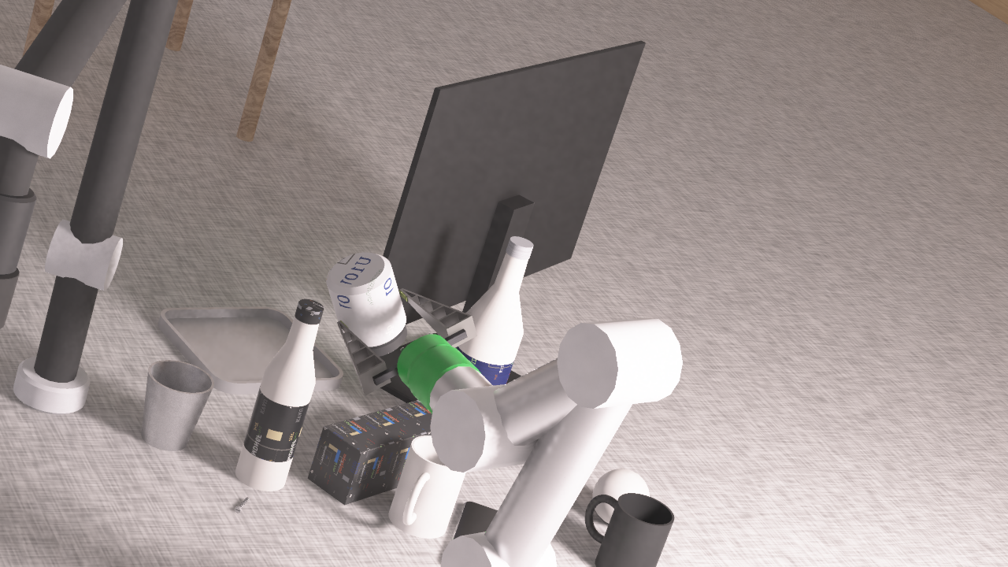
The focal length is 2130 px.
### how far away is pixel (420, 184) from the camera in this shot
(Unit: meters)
2.54

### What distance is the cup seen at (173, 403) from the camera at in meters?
2.45

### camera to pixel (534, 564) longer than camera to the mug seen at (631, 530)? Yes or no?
no

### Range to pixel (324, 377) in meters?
2.77

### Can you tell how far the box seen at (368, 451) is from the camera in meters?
2.48

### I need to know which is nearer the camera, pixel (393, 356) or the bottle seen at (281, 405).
bottle seen at (281, 405)

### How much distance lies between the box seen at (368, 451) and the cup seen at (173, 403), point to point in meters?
0.23

